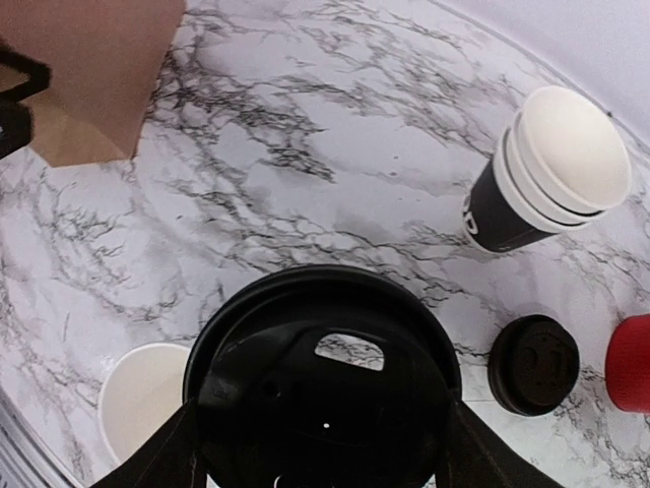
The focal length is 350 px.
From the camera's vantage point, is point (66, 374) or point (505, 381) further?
point (66, 374)

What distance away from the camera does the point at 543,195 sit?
0.172 meters

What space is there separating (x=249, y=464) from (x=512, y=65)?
1.581 feet

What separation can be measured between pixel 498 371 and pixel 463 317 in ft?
0.183

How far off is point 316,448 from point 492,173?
0.211 meters

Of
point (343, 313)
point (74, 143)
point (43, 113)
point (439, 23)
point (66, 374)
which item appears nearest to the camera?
point (343, 313)

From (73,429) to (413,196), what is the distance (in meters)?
0.391

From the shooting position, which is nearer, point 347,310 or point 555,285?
point 347,310

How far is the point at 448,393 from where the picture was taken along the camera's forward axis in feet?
0.265

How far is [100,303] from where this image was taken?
27.9 cm

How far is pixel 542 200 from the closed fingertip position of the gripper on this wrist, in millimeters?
172

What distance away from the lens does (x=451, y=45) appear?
368 mm

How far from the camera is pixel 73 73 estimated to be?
0.215m

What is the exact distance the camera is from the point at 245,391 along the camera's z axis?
81 millimetres

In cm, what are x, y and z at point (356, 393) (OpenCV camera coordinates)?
(1.0, 3.7, 8.0)

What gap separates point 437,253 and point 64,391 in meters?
0.373

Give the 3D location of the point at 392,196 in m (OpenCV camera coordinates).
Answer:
(0.068, -0.040, 0.307)

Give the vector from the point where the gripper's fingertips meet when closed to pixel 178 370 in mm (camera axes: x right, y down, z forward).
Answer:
(-74, 16, 73)

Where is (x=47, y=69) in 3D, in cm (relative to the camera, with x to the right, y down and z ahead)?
(-17.5, -11.1, 16.2)

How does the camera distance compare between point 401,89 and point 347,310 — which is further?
point 401,89

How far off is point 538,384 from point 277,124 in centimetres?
33.4

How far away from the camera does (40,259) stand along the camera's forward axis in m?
0.291

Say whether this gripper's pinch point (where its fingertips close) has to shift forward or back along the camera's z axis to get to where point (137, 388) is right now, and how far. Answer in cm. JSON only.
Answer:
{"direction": "forward", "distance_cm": 6.9}

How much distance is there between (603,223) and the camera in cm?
30.1

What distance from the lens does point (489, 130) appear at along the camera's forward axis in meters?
0.330

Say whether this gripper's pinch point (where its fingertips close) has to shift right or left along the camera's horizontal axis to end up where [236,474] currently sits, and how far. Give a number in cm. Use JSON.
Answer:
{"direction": "left", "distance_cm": 2.3}

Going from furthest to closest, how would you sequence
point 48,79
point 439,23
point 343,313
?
point 439,23 → point 48,79 → point 343,313
